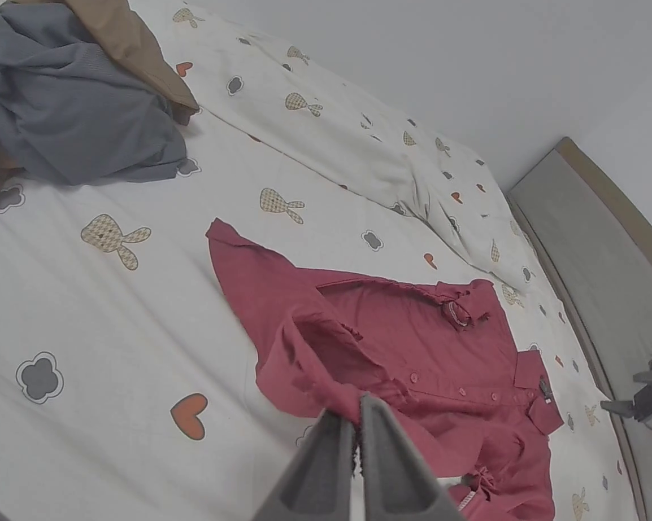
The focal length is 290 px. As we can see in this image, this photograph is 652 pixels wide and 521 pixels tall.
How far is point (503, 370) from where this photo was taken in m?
0.47

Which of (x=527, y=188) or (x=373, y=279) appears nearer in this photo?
(x=373, y=279)

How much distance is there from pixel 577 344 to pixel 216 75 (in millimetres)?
1290

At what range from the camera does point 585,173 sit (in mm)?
915

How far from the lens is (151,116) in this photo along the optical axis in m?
0.34

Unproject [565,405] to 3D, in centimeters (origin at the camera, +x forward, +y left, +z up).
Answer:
(51.3, -55.2, -35.0)

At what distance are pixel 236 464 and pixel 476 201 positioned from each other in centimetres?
88.5

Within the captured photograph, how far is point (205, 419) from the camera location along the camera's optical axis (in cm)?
24.8

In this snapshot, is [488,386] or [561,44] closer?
[488,386]

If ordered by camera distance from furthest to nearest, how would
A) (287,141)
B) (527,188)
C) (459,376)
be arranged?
(527,188) → (287,141) → (459,376)

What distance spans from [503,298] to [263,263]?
2.012 ft

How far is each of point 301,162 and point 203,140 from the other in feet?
0.64

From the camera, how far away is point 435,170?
0.78 meters

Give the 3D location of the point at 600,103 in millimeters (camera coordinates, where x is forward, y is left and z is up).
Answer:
(880, -1235, 715)

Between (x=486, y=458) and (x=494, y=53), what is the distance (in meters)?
1.19

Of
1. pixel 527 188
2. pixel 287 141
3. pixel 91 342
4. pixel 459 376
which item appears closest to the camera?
pixel 91 342

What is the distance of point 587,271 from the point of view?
2.666 ft

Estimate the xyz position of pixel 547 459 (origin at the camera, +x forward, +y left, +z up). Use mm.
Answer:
(337, -344, -326)

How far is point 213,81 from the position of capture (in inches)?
22.36

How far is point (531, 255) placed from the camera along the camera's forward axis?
96.7 cm

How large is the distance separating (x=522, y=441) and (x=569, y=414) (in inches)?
13.00

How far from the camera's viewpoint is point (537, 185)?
112.9 centimetres

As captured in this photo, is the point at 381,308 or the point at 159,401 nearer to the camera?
the point at 159,401
